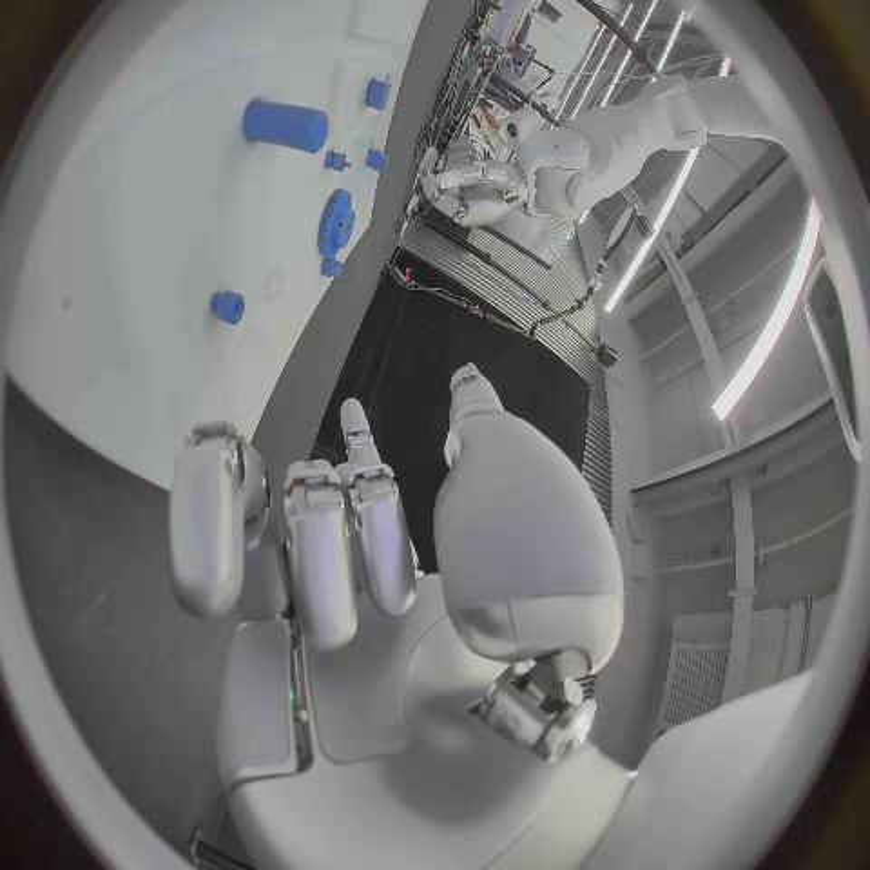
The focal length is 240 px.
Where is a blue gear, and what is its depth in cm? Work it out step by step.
Position in the image: (336, 222)
Edge pixels: (326, 256), (347, 192)
Size in the image = √((347 − 326)² + (256 − 192)²) = 67 px
Physical size ≈ 5.9 cm
Depth = focal length × physical size ÷ size in the image = 240 × 5.9 ÷ 67 = 21.1 cm
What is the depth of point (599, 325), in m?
2.006
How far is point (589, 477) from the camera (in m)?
1.424
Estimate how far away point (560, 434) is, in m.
1.223
